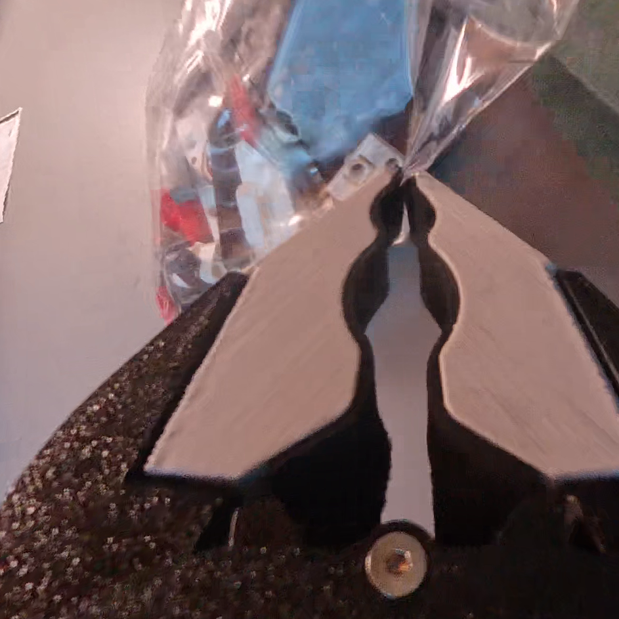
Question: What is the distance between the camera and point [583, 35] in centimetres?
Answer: About 11.7 cm from the camera.

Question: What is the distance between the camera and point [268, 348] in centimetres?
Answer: About 8.6 cm from the camera.

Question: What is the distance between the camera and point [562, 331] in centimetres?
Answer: About 8.0 cm from the camera.

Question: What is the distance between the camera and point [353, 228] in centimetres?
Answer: About 10.8 cm from the camera.

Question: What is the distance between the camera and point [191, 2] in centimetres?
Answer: About 19.6 cm from the camera.

